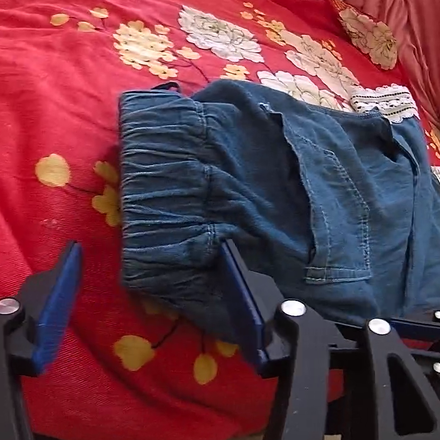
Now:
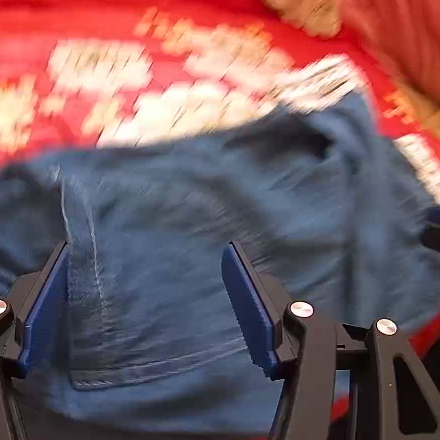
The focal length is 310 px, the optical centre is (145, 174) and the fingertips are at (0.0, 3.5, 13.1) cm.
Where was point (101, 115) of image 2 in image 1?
[232, 75]
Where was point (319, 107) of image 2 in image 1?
[390, 121]
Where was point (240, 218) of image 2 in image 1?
[355, 185]
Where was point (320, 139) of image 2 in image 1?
[392, 146]
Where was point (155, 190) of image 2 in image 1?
[310, 141]
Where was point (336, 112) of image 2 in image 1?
[399, 129]
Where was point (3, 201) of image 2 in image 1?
[227, 118]
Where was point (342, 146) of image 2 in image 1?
[408, 156]
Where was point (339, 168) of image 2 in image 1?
[409, 171]
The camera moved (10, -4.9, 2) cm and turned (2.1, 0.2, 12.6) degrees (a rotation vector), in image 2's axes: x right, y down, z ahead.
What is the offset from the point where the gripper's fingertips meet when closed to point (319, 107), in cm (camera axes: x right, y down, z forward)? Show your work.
Same point in image 1: (390, 121)
Lens distortion: too large to triangulate
Depth by eye ≈ 26.8 cm
Right of the camera ≈ 17.3 cm
Down from the camera ≈ -6.6 cm
Offset = (right, down, depth) − fingertips = (17.3, -6.6, 26.8) − (0.0, 3.5, 13.1) = (17.3, -10.1, 13.7) cm
Between the fingers? no
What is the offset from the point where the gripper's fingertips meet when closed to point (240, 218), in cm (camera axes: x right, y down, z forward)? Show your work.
Same point in image 1: (355, 185)
Lens distortion: too large to triangulate
Depth by eye ≈ 18.6 cm
Right of the camera ≈ 5.9 cm
Down from the camera ≈ 2.8 cm
Offset = (right, down, depth) − fingertips = (5.9, 2.8, 18.6) − (0.0, 3.5, 13.1) = (5.9, -0.7, 5.5) cm
Between the fingers? no
